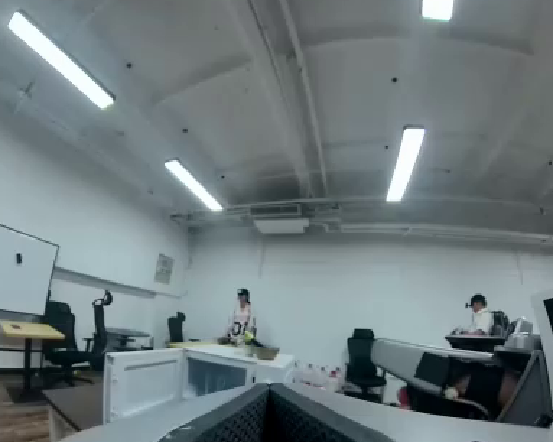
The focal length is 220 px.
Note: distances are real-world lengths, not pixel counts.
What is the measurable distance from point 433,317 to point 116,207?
19.103 feet

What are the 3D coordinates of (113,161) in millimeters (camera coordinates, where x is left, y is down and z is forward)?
(2398, -1024, 2861)

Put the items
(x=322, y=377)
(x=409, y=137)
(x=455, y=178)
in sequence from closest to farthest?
(x=409, y=137) → (x=322, y=377) → (x=455, y=178)

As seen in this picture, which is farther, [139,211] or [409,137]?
[139,211]

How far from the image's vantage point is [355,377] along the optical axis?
2668 mm

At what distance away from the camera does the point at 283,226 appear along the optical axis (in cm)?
414.3

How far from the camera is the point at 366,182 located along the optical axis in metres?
4.014

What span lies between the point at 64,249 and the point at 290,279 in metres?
3.853

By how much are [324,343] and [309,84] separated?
3.870 metres

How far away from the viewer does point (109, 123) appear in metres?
2.579

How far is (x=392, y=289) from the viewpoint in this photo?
3542 mm

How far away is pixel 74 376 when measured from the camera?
5.466ft

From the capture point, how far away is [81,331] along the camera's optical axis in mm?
2294

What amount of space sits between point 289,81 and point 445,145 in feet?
7.971

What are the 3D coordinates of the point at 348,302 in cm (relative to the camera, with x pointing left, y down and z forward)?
(-132.4, 141.8, 363.6)

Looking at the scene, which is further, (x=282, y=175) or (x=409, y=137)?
(x=282, y=175)

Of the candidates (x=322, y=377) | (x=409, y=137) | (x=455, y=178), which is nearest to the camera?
(x=409, y=137)

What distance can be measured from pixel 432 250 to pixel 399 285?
3.153 ft

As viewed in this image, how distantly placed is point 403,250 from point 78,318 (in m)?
5.656

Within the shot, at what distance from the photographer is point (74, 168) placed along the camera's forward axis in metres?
2.583

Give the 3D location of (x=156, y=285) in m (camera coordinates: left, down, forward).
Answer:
(2.454, 1.223, 3.925)

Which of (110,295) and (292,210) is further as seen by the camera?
(292,210)

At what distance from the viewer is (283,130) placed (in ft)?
9.437
